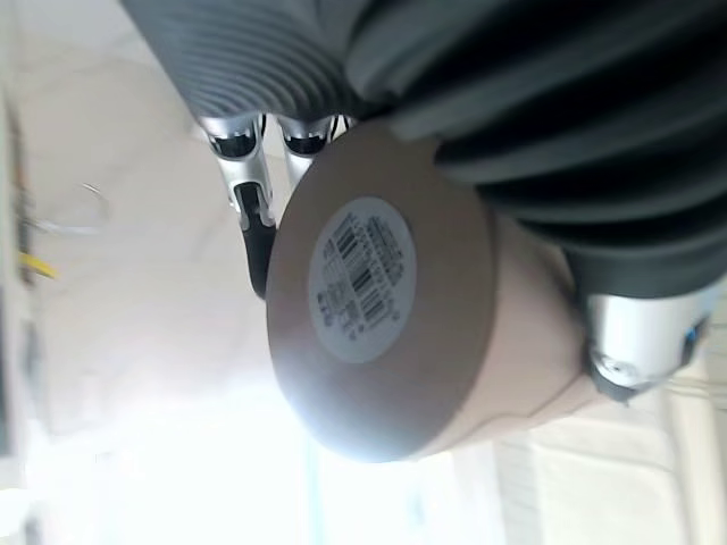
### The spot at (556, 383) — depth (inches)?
Somewhere near 3.2 in.

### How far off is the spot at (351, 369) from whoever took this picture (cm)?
8.7 cm from the camera.

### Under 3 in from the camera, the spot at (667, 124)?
Yes.

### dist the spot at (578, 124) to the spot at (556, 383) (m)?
0.056 m

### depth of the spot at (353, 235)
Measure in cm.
8.8 cm or so.

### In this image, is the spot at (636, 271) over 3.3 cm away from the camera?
Yes.

